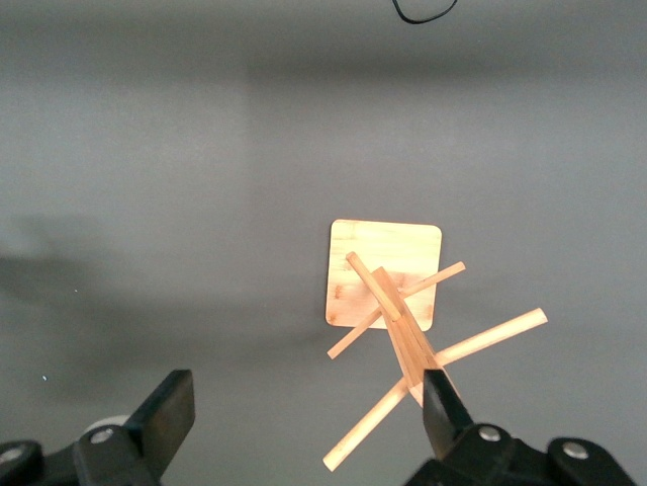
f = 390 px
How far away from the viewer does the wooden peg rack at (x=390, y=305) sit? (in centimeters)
36.0 cm

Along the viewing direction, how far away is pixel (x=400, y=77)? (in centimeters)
55.1 cm

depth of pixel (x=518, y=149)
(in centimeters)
56.2 cm

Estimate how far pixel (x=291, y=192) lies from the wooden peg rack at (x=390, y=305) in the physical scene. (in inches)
10.8 in

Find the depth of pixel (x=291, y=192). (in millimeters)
575 mm

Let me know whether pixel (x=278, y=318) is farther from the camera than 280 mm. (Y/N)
Y

